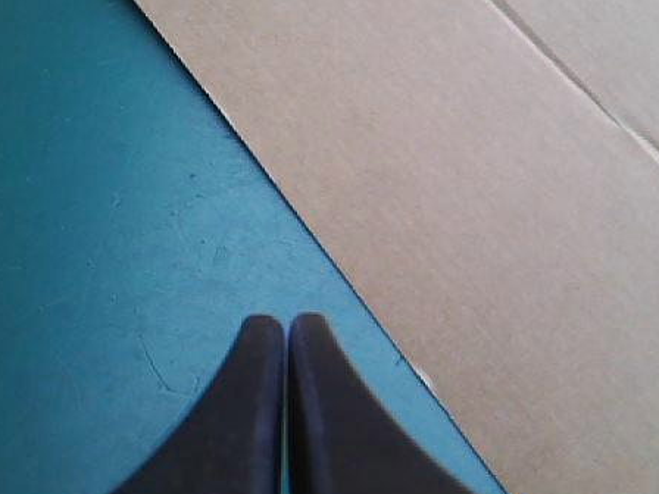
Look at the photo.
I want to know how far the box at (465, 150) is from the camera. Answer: 0.264 metres
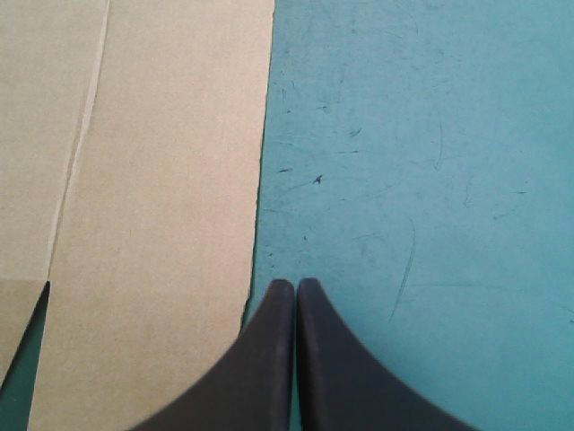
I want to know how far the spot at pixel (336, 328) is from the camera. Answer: 0.092 metres
